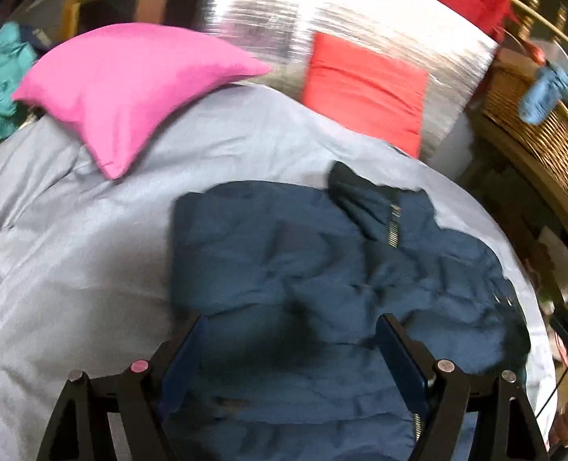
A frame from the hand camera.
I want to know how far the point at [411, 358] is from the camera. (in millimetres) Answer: 72 millimetres.
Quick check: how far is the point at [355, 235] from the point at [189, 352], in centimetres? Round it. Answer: 23 centimetres.
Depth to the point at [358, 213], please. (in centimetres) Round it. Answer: 28 centimetres.
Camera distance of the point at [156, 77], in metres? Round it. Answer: 0.25 metres.
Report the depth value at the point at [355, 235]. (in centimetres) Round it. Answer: 27 centimetres.
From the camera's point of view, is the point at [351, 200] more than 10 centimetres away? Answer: Yes.
